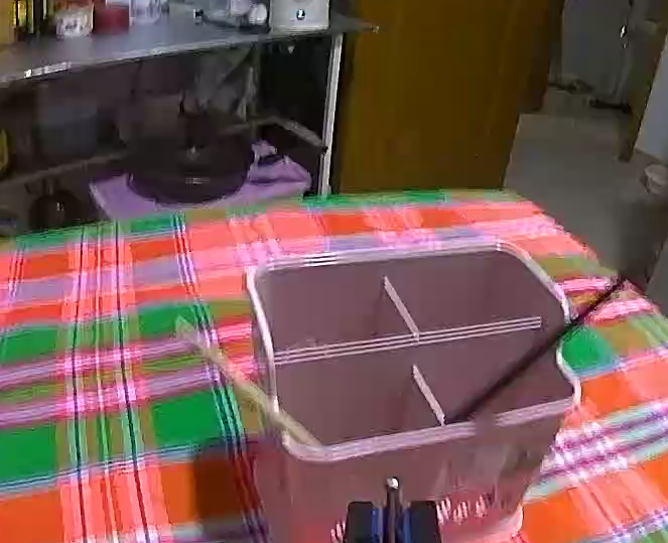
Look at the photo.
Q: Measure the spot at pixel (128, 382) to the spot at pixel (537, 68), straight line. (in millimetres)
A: 3368 mm
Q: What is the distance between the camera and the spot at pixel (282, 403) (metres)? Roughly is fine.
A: 0.27 m
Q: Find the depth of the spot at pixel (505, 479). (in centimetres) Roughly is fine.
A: 30 cm
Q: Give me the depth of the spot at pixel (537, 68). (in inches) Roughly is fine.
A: 128 in
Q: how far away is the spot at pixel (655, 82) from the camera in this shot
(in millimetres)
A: 2767 mm
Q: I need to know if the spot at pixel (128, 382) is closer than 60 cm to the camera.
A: yes
